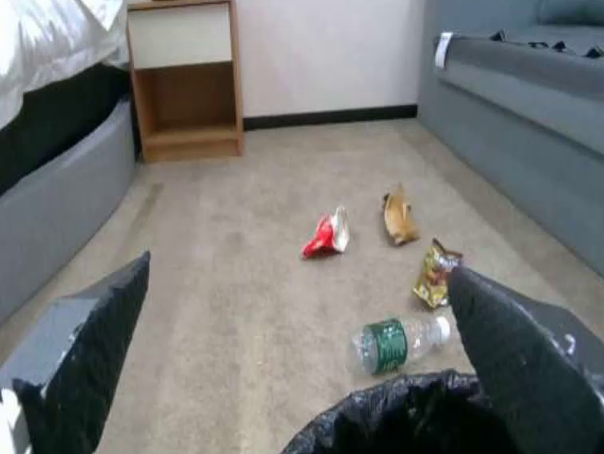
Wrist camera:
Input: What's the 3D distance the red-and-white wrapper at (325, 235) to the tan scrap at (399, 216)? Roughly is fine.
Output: 22 centimeters
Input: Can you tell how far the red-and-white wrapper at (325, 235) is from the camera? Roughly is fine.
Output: 94 centimeters
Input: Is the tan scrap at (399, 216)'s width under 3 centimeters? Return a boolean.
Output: false
